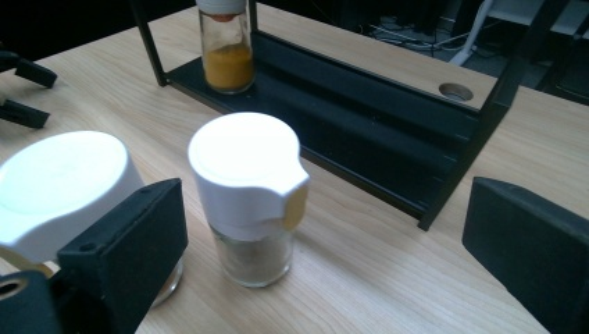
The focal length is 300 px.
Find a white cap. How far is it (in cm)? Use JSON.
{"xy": [250, 173], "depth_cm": 14.8}
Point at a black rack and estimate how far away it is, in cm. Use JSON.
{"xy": [391, 135], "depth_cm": 35.0}
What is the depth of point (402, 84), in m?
0.423
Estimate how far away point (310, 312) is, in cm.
22.8
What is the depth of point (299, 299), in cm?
23.4
